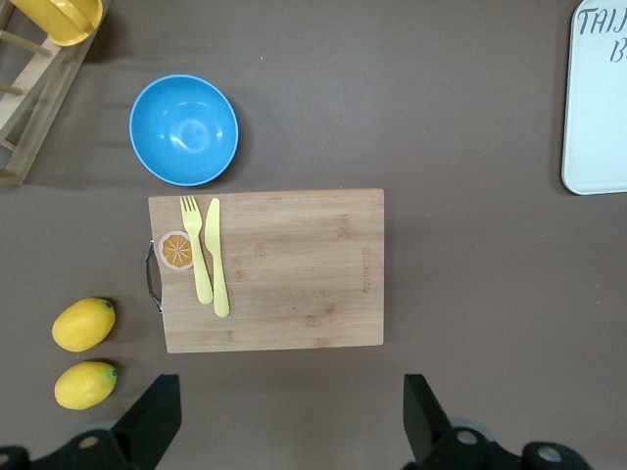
(1) Depth of the surface at (484,366) from the viewer? Give it in centimetres.
Solution: It's roughly 60.8 centimetres from the lens.
(2) What's the camera's distance to the surface at (510,156)? Give it in centimetres.
Solution: Its depth is about 54.7 centimetres.
(3) Please verify whether the lens is less than 35 centimetres from the surface at (379,297).
Solution: no
(4) Need the closer of the surface at (203,296) and the surface at (78,36) to the camera.
Solution: The surface at (78,36).
(5) What's the distance from my viewpoint to the surface at (387,446)? Give it in centimetres.
Solution: I'd estimate 62.7 centimetres.
(6) Say how far the surface at (203,296) is from the surface at (510,156). Give it in centimetres.
Solution: Roughly 49.1 centimetres in a straight line.
(7) Check whether the distance from the camera to the surface at (30,413) is below 30 centimetres.
Solution: no
(8) Measure the surface at (387,446) to the surface at (30,413), straight line. Give it in centimetres.
Solution: Just about 57.3 centimetres.
